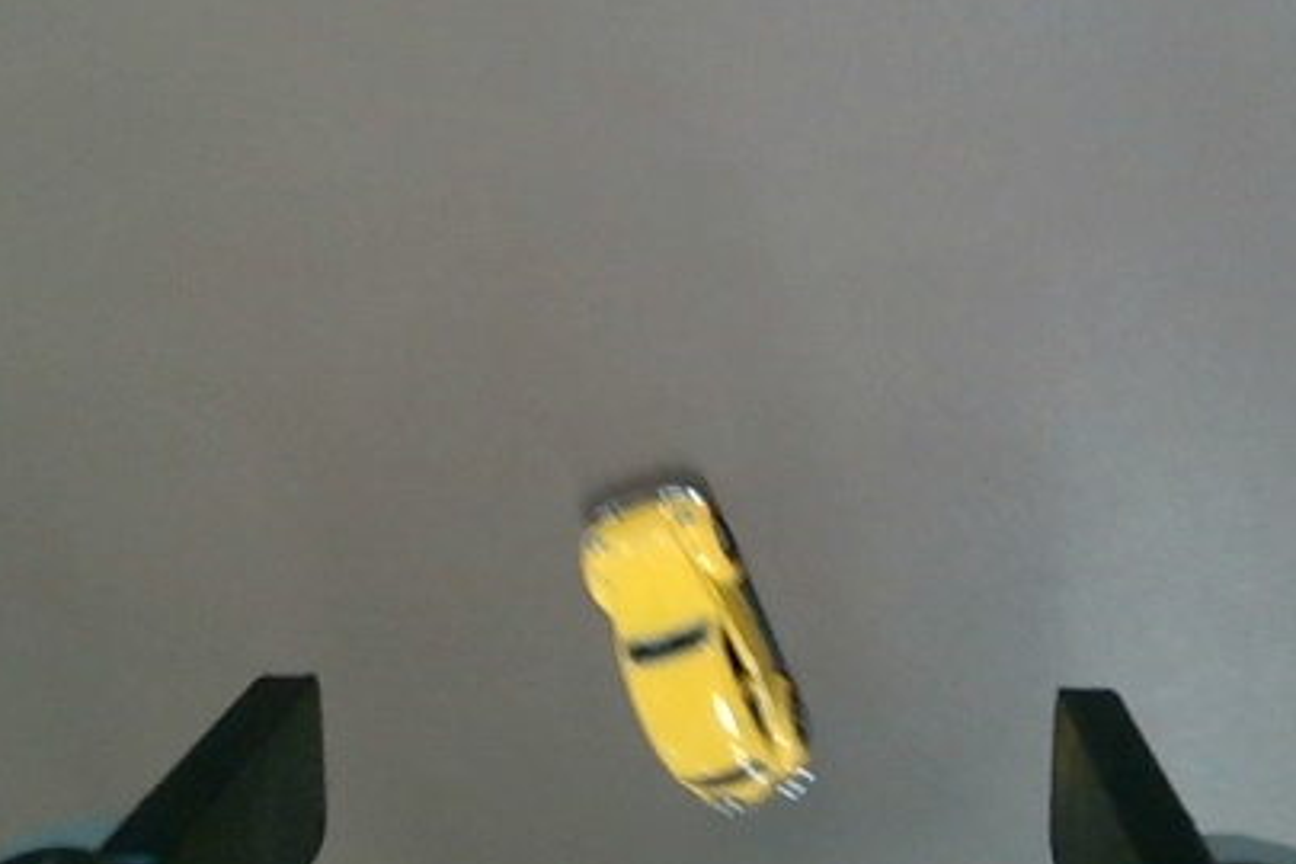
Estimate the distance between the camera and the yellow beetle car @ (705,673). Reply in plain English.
38.9 cm, roughly.

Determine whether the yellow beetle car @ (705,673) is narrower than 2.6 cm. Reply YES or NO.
NO.

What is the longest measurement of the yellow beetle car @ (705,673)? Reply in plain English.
Maybe 11.3 cm.

